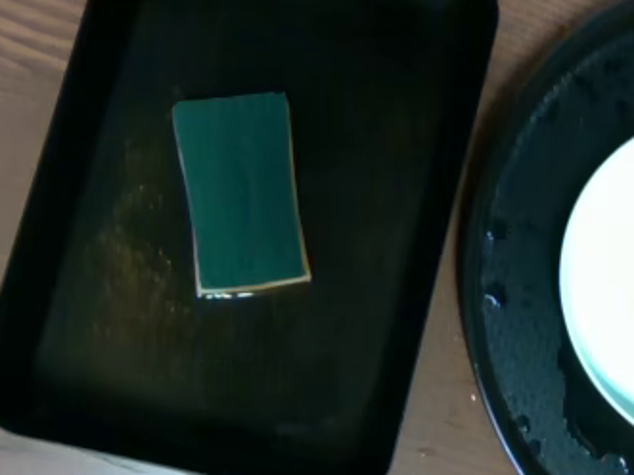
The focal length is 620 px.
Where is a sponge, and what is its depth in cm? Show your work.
Location: (232, 131)
Endpoints: (228, 98), (254, 291)
Size in pixels = √((254 − 228)² + (291 − 98)²) = 195 px
True size ≈ 9.2 cm
Depth = focal length × true size ÷ size in pixels = 620 × 9.2 ÷ 195 = 29.3 cm
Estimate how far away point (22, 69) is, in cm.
30.8
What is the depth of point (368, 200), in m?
0.331
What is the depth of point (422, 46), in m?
0.341
